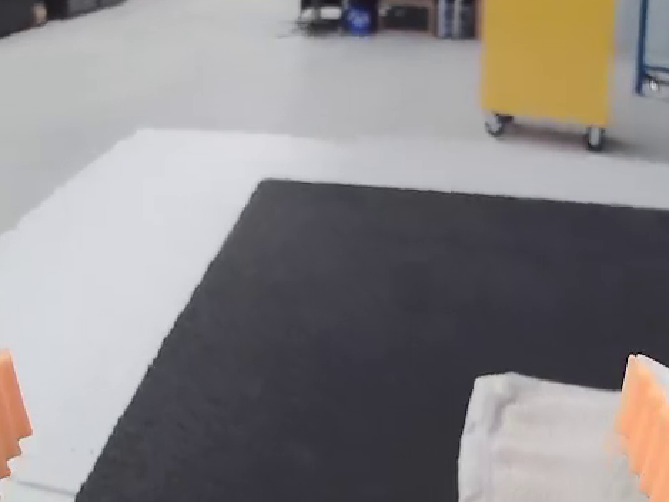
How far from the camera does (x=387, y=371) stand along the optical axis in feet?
1.780

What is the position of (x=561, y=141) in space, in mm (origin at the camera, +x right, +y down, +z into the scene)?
(1166, -558, 3874)

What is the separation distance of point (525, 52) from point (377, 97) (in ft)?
3.313

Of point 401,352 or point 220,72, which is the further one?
point 220,72

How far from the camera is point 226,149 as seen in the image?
1.047 m

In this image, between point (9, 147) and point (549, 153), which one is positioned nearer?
point (549, 153)

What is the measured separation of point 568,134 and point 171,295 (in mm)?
3718

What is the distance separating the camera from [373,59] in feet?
18.048

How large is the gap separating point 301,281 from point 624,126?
13.623ft

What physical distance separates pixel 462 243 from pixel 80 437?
42.3 cm

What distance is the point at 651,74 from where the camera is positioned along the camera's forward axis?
17.790 feet

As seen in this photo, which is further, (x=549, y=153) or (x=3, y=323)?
(x=549, y=153)

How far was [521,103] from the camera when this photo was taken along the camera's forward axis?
12.713ft

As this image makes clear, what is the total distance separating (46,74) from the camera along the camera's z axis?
4.993 meters

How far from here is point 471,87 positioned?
479.9 cm

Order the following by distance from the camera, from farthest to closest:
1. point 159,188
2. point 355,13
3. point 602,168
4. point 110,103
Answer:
point 355,13, point 110,103, point 602,168, point 159,188

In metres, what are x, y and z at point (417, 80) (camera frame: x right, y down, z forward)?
(0.530, -1.087, 4.926)

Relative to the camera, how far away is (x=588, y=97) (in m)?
3.754

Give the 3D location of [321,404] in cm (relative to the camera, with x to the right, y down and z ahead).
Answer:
(-0.8, 9.9, 50.4)

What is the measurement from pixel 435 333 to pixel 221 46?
5.540 metres

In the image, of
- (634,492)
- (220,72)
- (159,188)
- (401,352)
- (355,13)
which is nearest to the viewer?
(634,492)

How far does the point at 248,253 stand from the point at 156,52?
17.169 ft

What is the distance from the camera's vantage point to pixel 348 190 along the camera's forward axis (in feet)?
2.912
